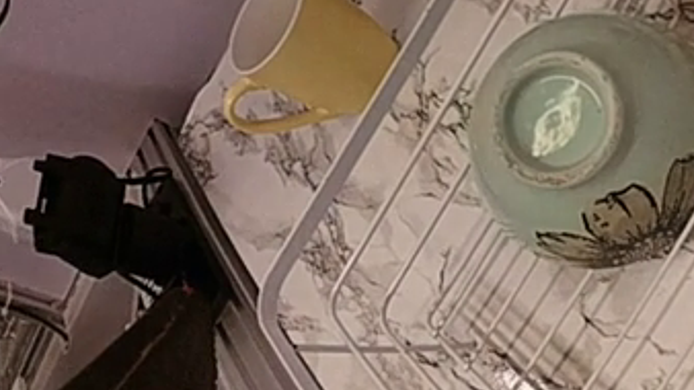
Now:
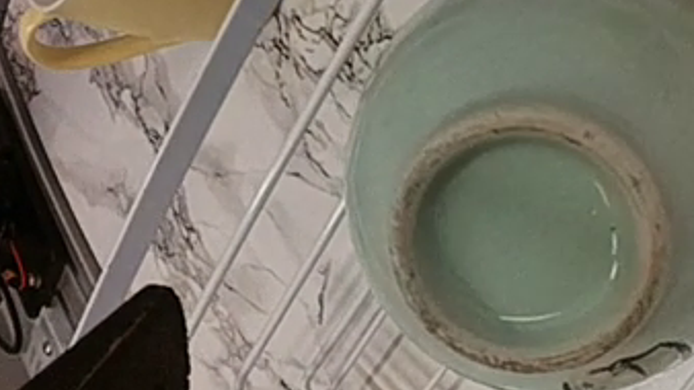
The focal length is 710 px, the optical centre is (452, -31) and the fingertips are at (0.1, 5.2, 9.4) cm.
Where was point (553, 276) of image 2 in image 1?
[570, 132]
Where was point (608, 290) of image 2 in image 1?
[596, 135]
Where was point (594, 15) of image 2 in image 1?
[591, 21]
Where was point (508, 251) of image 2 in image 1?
[548, 122]
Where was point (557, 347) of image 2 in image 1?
[572, 167]
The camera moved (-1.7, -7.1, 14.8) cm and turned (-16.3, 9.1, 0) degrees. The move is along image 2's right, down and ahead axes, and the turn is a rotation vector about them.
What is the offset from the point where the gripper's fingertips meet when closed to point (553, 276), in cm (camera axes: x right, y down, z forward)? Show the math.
Match in image 1: (570, 132)
Lens distortion: large, but it has little effect on this depth
Without the rotation = (570, 132) rotated by (16.3, -9.1, 0) degrees = (454, -74)
Shift in y = -74 - 276 = -350 px
Pixels from centre = -74 - (-31) = -43 px
Depth = (focal length × move down - pixels from centre × move ahead) / shift = (710 × (-7.1) - (-43) × 14.8) / (-350) = (-5041 - (-636.4)) / (-350) = -4404.6 / (-350) = 12.6 cm
Right of the camera ≈ 1.9 cm
Down from the camera ≈ 5.8 cm
From the fingertips = (right, down, depth) - fingertips = (1.9, 5.8, 12.6) - (0.1, 5.2, 9.4) = (1.8, 0.6, 3.2) cm
Would the fingertips close on that exact spot? no
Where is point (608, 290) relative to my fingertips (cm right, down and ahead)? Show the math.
Match in image 1: (596, 135)
Lens distortion: large, but it has little effect on this depth
Without the rotation = (596, 135) rotated by (16.3, -9.1, 0) degrees = (479, -72)
Shift in y = -72 - 290 = -362 px
Pixels from centre = -72 - (-31) = -41 px
Depth = (focal length × move down - pixels from centre × move ahead) / shift = (710 × (-7.1) - (-41) × 14.8) / (-362) = (-5041 - (-606.8)) / (-362) = -4434.2 / (-362) = 12.2 cm
Right of the camera ≈ 2.9 cm
Down from the camera ≈ 6.0 cm
From the fingertips = (right, down, depth) - fingertips = (2.9, 6.0, 12.2) - (0.1, 5.2, 9.4) = (2.8, 0.8, 2.8) cm
Would the fingertips close on that exact spot? no
